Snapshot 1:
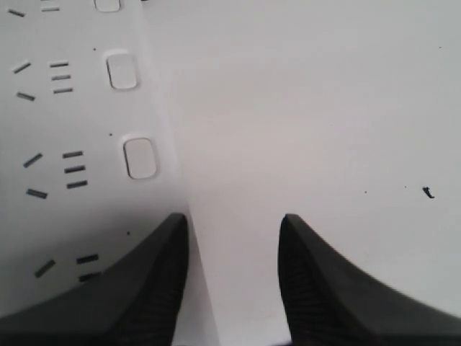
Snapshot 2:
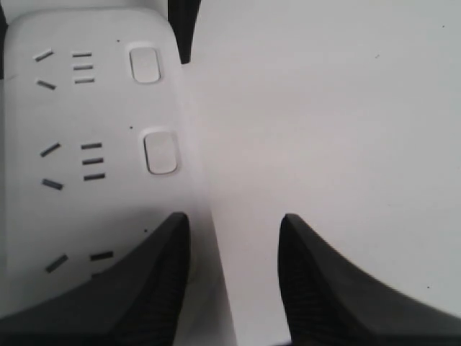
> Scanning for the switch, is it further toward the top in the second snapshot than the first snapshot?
yes
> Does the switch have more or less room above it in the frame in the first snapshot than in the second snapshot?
more
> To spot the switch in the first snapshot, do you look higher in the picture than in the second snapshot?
no
